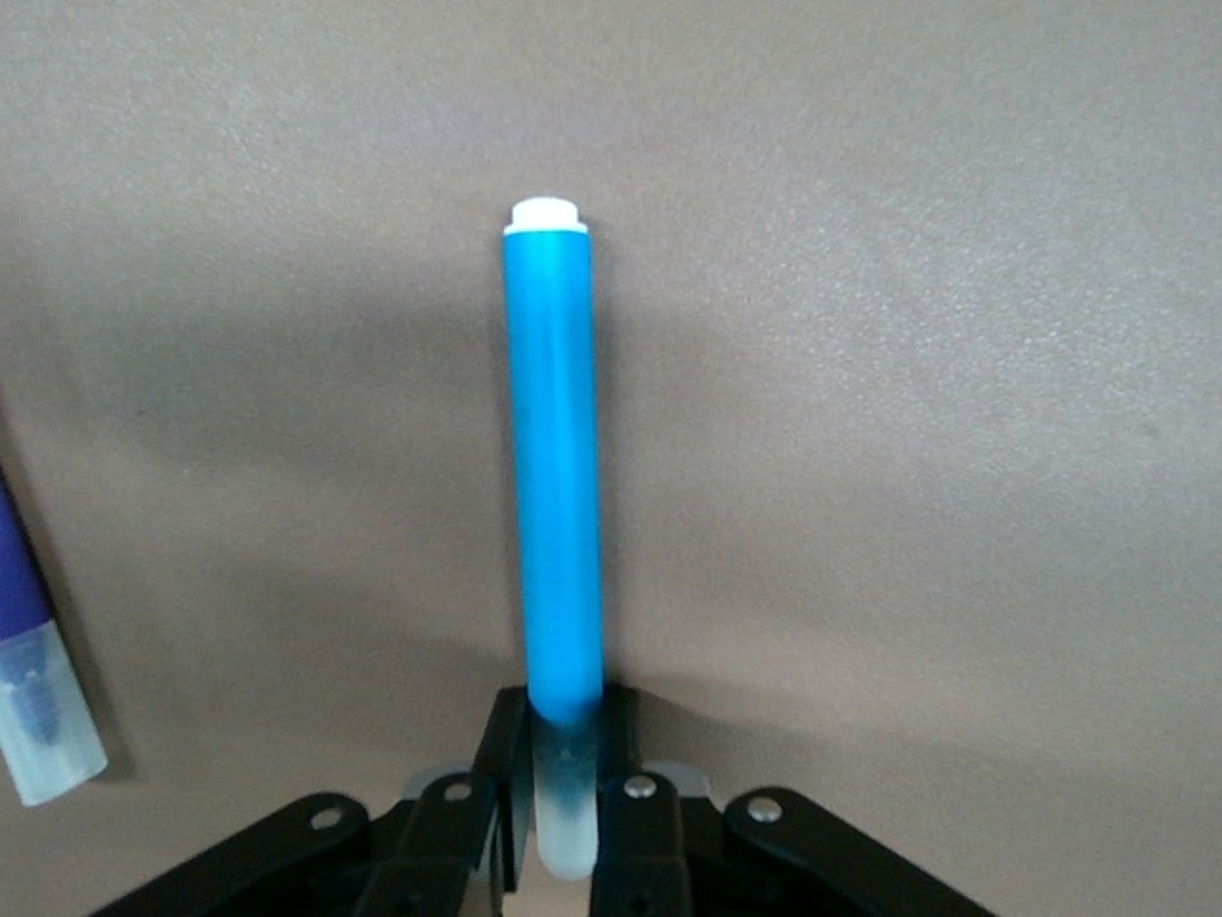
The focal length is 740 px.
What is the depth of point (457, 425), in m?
0.148
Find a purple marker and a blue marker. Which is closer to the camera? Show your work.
Purple marker: pixel (35, 688), depth ~ 15.4 cm
Blue marker: pixel (554, 480), depth ~ 13.3 cm
Comparison: 13.3 < 15.4
Closer: blue marker
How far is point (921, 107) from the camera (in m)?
0.134
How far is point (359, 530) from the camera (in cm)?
15.3
